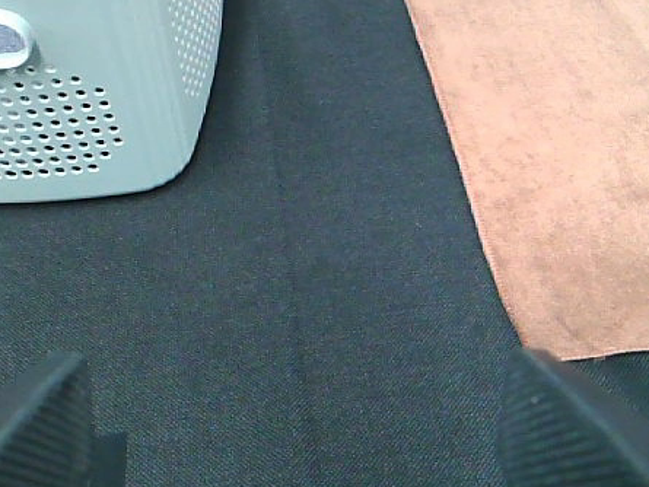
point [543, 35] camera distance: 561 mm
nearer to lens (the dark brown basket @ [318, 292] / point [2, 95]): Not visible
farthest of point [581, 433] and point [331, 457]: Point [331, 457]
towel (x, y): [589, 99]
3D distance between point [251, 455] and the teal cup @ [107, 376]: Not in view
